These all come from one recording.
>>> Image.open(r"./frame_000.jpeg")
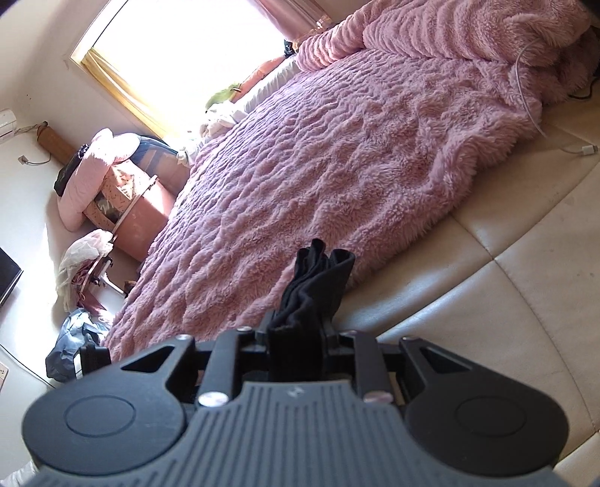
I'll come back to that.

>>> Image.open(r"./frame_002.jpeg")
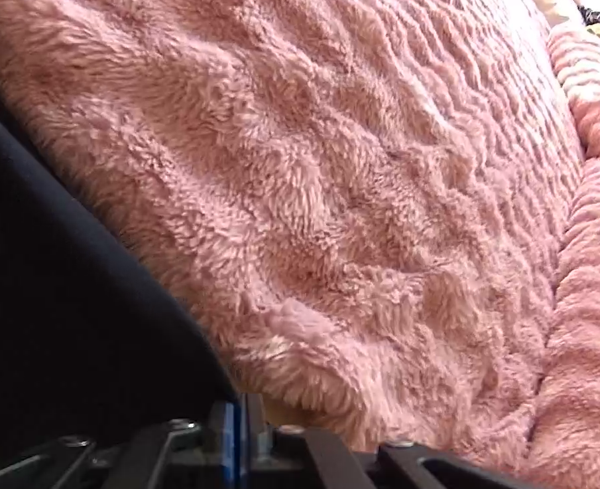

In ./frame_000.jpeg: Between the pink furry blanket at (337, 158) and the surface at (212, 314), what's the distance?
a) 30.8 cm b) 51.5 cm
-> a
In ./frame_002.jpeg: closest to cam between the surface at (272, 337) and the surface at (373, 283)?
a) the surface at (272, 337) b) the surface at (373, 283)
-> a
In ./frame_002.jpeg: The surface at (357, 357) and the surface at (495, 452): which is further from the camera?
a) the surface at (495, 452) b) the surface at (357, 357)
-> a
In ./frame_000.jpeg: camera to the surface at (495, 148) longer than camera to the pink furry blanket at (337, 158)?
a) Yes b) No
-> b
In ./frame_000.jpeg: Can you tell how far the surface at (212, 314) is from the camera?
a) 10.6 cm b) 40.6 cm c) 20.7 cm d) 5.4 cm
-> b
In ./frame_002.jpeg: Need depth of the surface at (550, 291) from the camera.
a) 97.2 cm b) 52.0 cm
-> b
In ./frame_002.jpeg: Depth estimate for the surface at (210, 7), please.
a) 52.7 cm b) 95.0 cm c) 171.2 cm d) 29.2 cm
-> d
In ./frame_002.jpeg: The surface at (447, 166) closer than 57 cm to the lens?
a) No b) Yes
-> b
